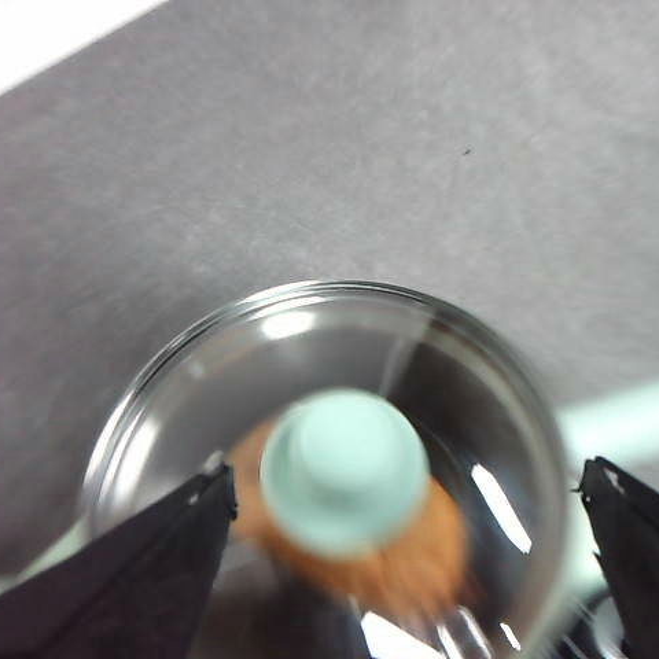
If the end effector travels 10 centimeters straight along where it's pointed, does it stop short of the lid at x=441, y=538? no
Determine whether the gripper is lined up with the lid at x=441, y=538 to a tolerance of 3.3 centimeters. no
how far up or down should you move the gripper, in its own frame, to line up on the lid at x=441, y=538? down 6.8 centimeters
